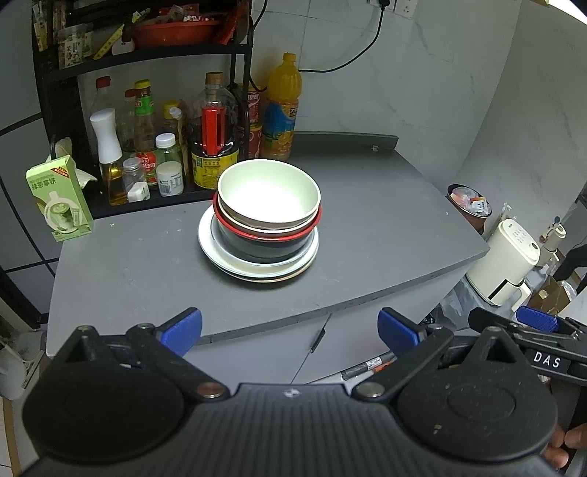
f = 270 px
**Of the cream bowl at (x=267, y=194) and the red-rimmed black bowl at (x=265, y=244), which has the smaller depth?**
red-rimmed black bowl

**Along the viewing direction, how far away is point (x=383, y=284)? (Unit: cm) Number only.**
46

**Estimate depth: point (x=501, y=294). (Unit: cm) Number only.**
72

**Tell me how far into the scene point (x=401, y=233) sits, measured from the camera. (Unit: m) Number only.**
0.57

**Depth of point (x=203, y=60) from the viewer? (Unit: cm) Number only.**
49

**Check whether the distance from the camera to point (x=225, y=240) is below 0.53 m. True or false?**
true

